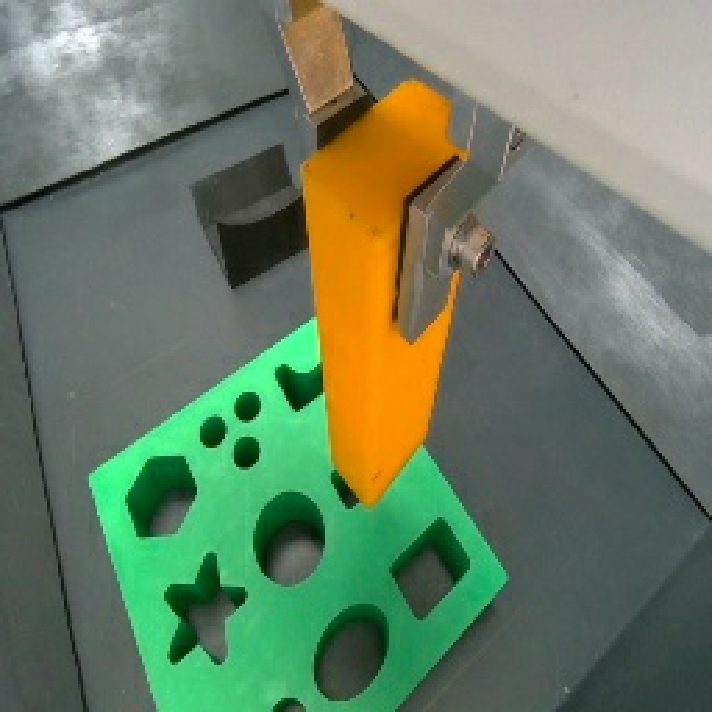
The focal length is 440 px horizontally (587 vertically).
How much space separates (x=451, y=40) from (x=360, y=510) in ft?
0.94

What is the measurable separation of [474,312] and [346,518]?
24.4cm

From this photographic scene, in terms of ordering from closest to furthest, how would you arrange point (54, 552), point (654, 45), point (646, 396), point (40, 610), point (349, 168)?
point (654, 45)
point (349, 168)
point (40, 610)
point (54, 552)
point (646, 396)

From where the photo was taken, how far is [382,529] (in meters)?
0.32

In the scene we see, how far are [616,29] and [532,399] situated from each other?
41.3cm

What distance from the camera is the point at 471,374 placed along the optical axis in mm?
446

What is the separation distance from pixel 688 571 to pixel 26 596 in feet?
1.70

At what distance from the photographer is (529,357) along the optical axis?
1.498ft

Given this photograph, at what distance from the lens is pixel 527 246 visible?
1.617 feet

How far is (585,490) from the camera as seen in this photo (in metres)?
0.39

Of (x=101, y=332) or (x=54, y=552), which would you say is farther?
(x=101, y=332)

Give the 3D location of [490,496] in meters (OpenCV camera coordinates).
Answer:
(0.129, 0.093, 0.390)

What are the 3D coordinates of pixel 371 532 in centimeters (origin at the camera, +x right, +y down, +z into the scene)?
(1.8, 9.7, 32.4)

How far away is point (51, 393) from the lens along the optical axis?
1.380 ft

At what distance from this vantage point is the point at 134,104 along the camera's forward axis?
564 millimetres

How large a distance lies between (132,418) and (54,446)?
6.9cm

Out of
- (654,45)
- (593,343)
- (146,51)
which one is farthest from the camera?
(146,51)

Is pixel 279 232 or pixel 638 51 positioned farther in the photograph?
pixel 279 232

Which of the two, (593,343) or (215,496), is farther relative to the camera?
(593,343)

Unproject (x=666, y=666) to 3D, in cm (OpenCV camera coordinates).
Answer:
(21.2, 15.4, 28.8)

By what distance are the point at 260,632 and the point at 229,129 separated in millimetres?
507

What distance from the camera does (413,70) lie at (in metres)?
0.61

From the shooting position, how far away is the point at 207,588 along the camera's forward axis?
0.33 m
